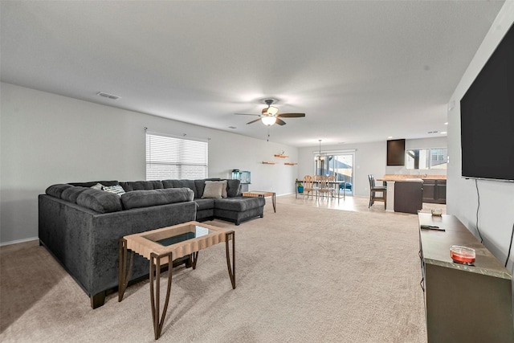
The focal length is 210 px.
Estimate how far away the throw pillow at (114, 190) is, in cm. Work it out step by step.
Endpoints: (103, 185), (125, 192)
True size ≈ 38.8 cm
Size in the image = √((125 − 103)² + (192 − 185)²) = 23 px
Distance from the camera = focal length × true size / size in the image = 210 × 38.8 / 23 = 354.3 cm
